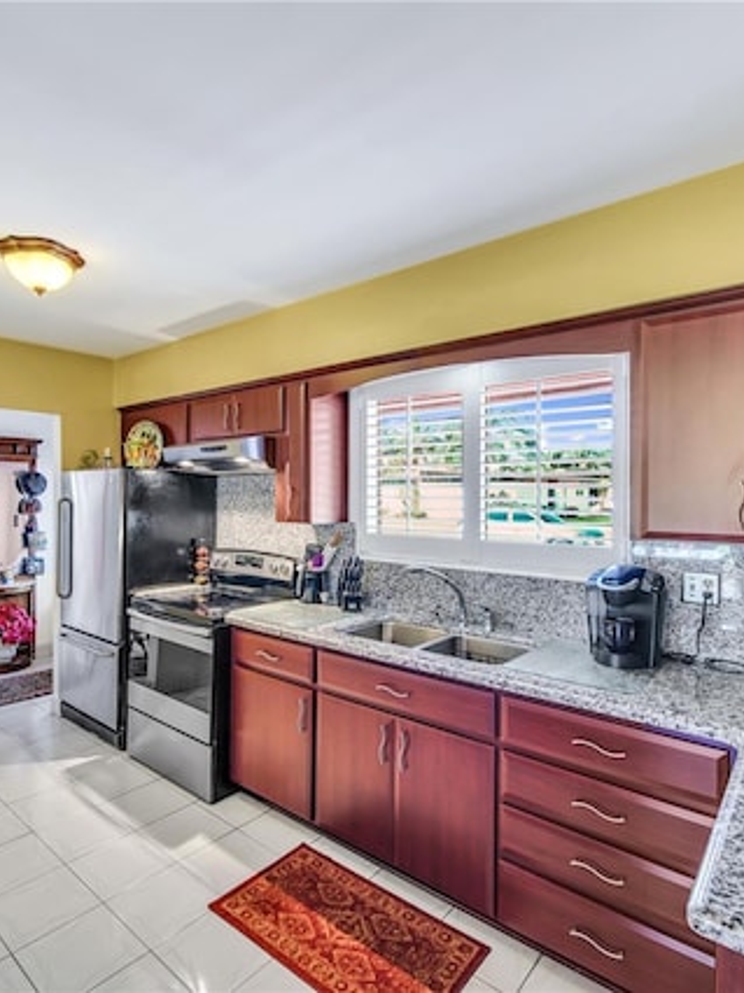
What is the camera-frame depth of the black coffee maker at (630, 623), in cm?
205.9
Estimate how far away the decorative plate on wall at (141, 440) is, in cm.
409.4
